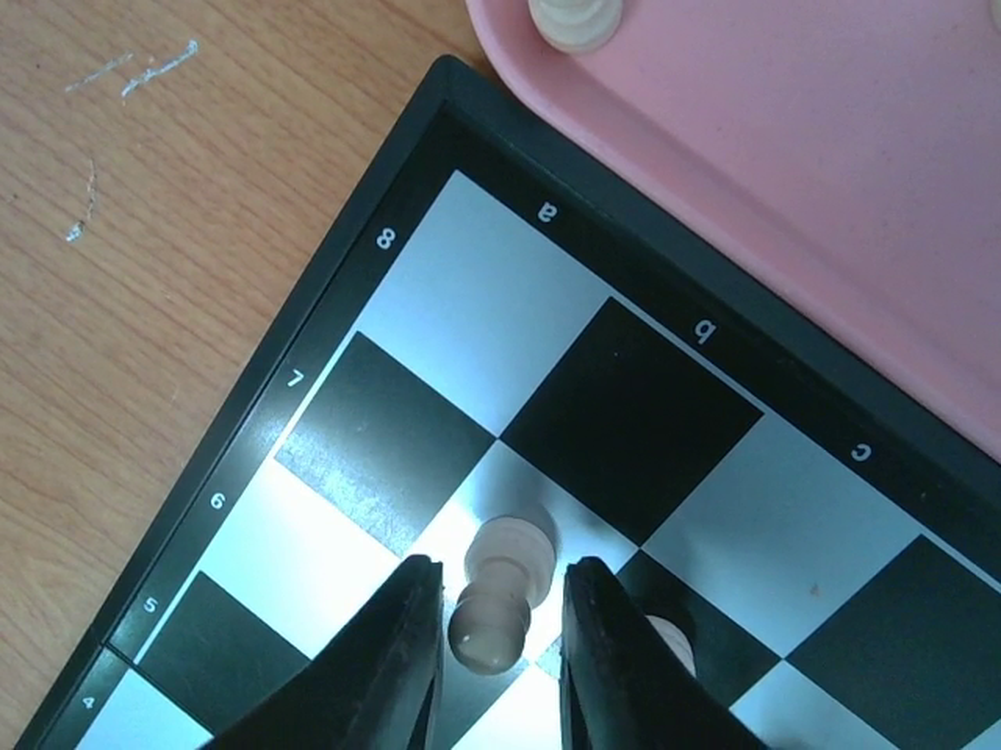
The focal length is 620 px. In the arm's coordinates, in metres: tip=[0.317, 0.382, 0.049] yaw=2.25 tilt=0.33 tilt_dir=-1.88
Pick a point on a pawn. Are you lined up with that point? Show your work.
Pawn: at (509, 558)
Where the gripper would land: (508, 591)
Error right in the image ≈ -0.001 m
Error up in the image ≈ 0.002 m
Image right, in the arm's axes = (cos(yaw), sin(yaw)) = (cos(2.25), sin(2.25)) = (-0.628, 0.778)
Image up, in the arm's axes = (-sin(yaw), cos(yaw)) = (-0.778, -0.628)
Move = error right · image right + error up · image up = -0.001 · (-0.628, 0.778) + 0.002 · (-0.778, -0.628) = (-0.001, -0.002) m
New position = tip + move = (0.317, 0.382) + (-0.001, -0.002) = (0.316, 0.380) m
Length of the move = √((-0.001)² + (-0.002)²) = 0.002 m
Lined up (within 0.02 m)? 0.002 < 0.02, so yes
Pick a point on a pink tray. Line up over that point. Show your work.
Pink tray: at (821, 136)
Where the gripper would land: (508, 591)
Error right in the image ≈ 0.048 m
Error up in the image ≈ 0.072 m
Image right, in the arm's axes = (cos(yaw), sin(yaw)) = (cos(2.25), sin(2.25)) = (-0.628, 0.778)
Image up, in the arm's axes = (-sin(yaw), cos(yaw)) = (-0.778, -0.628)
Move = error right · image right + error up · image up = 0.048 · (-0.628, 0.778) + 0.072 · (-0.778, -0.628) = (-0.086, -0.008) m
New position = tip + move = (0.317, 0.382) + (-0.086, -0.008) = (0.231, 0.374) m
Length of the move = √((-0.086)² + (-0.008)²) = 0.086 m
Lined up already (within 0.02 m)? 0.086 ≥ 0.02, so no
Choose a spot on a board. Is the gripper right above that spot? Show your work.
Board: at (502, 339)
Where the gripper would land: (508, 591)
Error right in the image ≈ -0.005 m
Error up in the image ≈ 0.037 m
Image right, in the arm's axes = (cos(yaw), sin(yaw)) = (cos(2.25), sin(2.25)) = (-0.628, 0.778)
Image up, in the arm's axes = (-sin(yaw), cos(yaw)) = (-0.778, -0.628)
Move = error right · image right + error up · image up = -0.005 · (-0.628, 0.778) + 0.037 · (-0.778, -0.628) = (-0.026, -0.027) m
New position = tip + move = (0.317, 0.382) + (-0.026, -0.027) = (0.291, 0.355) m
Length of the move = √((-0.026)² + (-0.027)²) = 0.037 m
Lined up (within 0.02 m)? 0.037 ≥ 0.02, so no
